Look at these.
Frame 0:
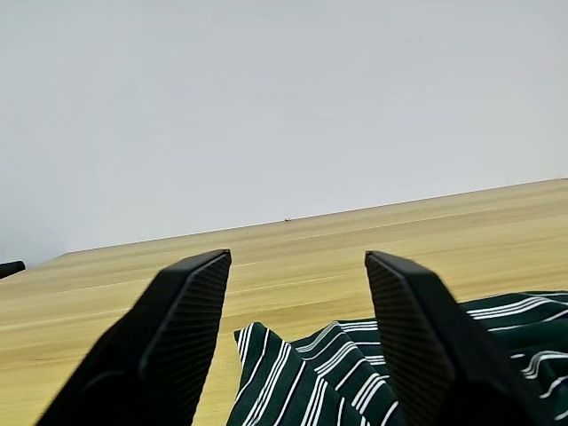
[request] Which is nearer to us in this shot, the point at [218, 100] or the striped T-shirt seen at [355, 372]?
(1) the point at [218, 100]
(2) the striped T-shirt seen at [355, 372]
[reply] 2
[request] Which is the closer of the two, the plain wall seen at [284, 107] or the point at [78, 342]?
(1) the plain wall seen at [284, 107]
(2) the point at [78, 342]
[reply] 2
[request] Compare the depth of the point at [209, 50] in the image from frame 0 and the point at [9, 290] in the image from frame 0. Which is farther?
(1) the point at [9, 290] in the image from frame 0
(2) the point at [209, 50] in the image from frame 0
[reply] 2
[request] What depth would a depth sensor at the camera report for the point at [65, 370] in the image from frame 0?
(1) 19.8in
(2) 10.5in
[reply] 2
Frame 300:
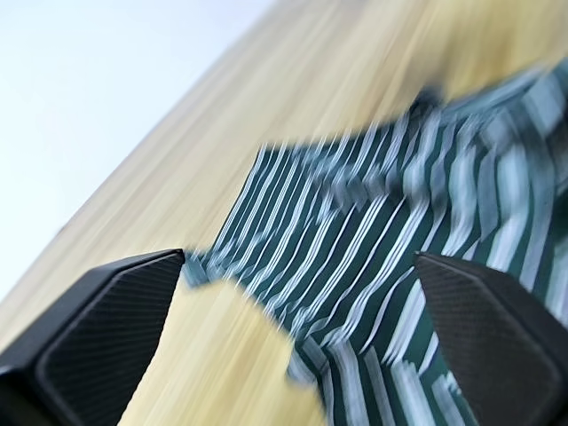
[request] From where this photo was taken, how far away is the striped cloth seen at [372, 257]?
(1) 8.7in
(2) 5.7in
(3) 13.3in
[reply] 1
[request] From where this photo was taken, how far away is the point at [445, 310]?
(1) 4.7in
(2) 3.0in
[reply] 2
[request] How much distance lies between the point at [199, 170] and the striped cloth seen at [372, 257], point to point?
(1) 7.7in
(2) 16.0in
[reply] 2
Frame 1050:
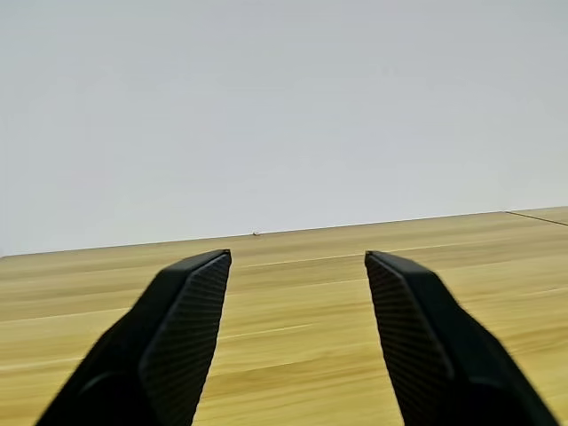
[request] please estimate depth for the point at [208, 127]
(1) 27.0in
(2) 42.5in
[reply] 1
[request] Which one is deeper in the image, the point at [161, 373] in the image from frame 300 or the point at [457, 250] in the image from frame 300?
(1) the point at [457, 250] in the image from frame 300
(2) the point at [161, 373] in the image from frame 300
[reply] 2
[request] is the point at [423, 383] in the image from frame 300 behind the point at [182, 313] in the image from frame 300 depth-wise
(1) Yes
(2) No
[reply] 2
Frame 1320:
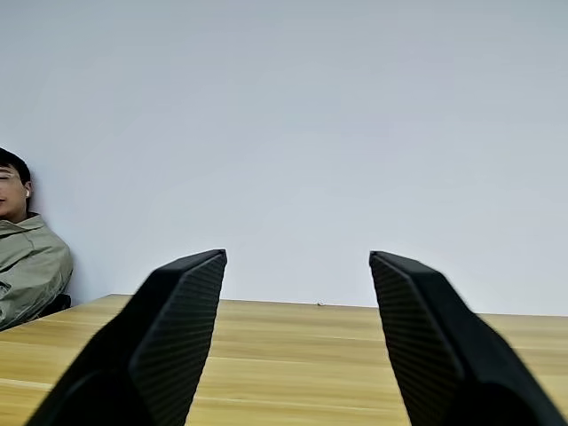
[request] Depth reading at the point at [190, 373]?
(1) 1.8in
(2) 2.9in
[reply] 2
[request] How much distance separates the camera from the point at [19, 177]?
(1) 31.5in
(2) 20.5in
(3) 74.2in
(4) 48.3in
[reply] 1
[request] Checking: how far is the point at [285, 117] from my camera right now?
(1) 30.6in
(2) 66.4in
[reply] 1
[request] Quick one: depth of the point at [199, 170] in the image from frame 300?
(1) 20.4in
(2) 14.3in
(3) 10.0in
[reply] 1
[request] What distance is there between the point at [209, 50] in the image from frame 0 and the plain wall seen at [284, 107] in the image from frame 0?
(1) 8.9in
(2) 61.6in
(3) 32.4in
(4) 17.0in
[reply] 1
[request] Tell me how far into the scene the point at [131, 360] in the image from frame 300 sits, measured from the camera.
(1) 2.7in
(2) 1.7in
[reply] 1
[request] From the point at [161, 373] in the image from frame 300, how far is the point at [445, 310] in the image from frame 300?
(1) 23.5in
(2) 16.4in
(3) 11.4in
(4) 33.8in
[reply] 3
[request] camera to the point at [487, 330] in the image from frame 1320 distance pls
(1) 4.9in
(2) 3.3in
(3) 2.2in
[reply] 3
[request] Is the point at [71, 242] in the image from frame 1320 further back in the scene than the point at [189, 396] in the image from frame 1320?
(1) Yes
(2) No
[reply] 1
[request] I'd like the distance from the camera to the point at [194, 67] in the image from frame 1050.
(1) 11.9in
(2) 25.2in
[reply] 2
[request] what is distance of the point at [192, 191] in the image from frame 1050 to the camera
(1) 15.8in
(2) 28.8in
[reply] 2
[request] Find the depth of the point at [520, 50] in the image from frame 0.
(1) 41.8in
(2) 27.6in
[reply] 2
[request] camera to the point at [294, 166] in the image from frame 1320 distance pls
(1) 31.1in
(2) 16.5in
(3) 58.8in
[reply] 1
